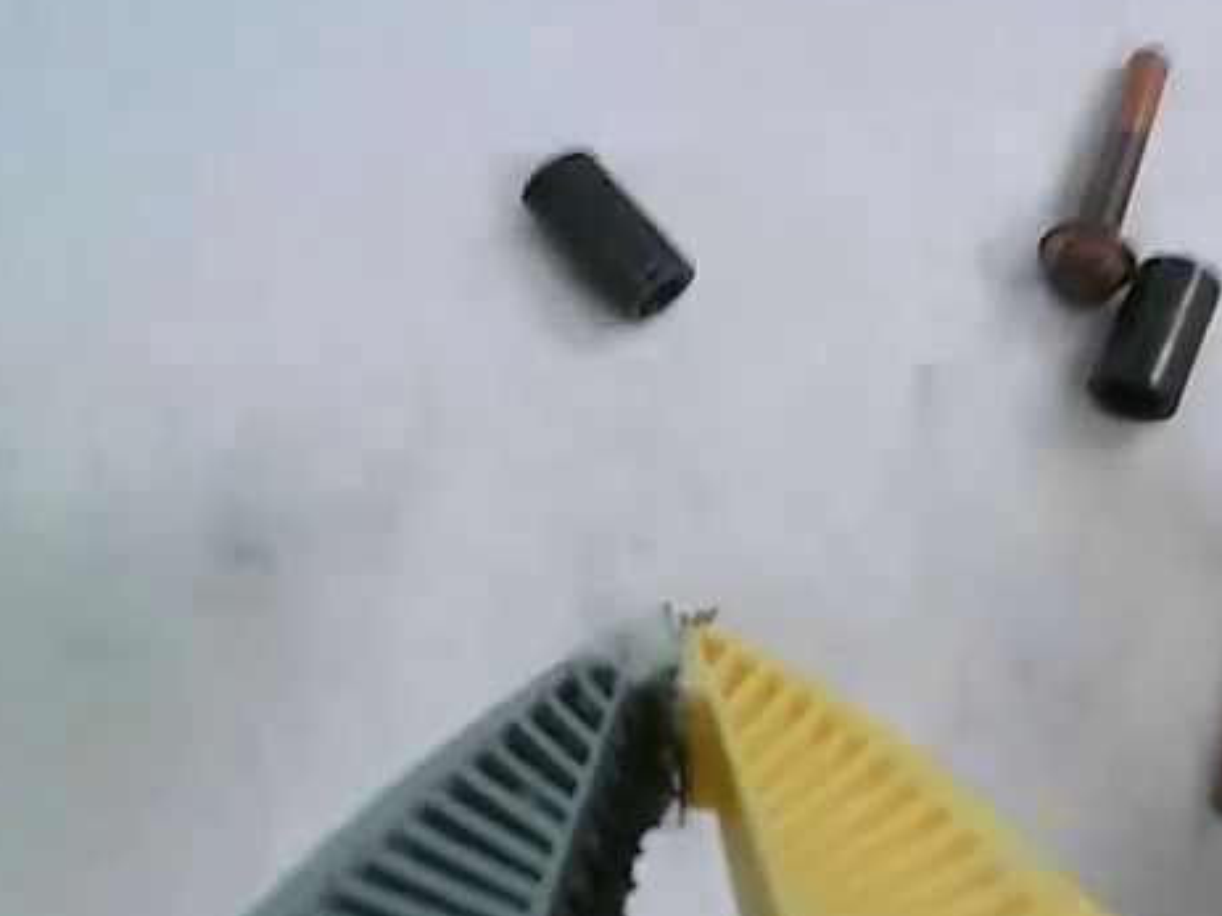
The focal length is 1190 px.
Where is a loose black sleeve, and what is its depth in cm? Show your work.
Position in the image: (605, 233)
Edge pixels: (541, 167), (665, 307)
Apparent span = √((665 − 541)² + (307 − 167)²) = 187 px
True span ≈ 3.6 cm
Distance from the camera = focal length × true span ÷ apparent span = 1190 × 3.6 ÷ 187 = 22.9 cm
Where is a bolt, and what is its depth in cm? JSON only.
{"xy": [1109, 180], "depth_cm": 25.8}
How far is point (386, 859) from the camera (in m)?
0.090
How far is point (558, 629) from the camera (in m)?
0.213
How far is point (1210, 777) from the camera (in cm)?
22.1
